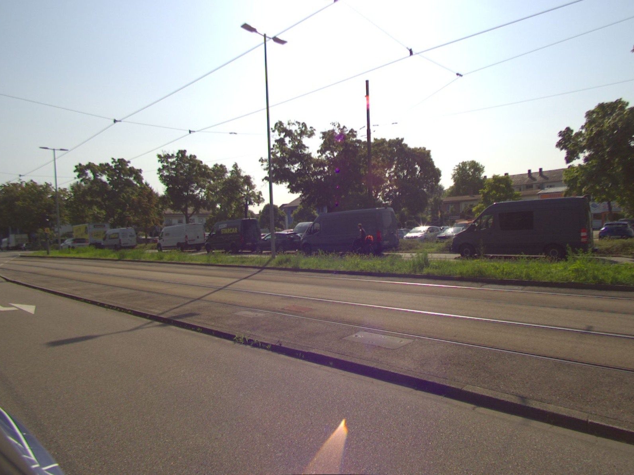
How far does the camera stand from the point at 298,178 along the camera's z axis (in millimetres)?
27964

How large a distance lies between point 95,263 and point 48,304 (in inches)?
596

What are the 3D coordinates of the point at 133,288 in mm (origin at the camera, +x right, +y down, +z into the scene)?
(-5122, 1384, 11265)

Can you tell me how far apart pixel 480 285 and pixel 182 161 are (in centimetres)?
3773

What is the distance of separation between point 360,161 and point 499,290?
19154 mm

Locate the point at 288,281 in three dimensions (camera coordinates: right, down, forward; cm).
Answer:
(-83, 124, 1154)

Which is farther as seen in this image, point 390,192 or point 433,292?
point 390,192

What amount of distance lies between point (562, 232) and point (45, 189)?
86307 millimetres

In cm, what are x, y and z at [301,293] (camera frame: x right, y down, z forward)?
(-36, 126, 928)

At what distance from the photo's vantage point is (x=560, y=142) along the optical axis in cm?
1878

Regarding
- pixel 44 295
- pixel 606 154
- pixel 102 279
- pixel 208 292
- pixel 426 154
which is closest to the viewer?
pixel 208 292

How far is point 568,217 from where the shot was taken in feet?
50.8

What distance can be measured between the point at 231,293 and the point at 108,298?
2.87 meters

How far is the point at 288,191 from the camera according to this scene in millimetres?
27924

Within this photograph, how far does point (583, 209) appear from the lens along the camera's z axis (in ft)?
49.7

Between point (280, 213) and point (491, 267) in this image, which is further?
point (280, 213)

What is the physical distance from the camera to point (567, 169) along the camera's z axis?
39.6m

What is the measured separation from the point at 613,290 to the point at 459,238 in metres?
10.8

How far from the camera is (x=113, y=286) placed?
11703 millimetres

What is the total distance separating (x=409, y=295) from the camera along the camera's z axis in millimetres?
8222

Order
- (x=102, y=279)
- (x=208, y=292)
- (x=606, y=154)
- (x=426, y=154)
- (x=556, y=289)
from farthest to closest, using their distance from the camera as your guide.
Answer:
(x=426, y=154)
(x=606, y=154)
(x=102, y=279)
(x=208, y=292)
(x=556, y=289)

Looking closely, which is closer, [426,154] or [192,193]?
[192,193]

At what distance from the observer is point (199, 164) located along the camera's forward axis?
39.1 meters
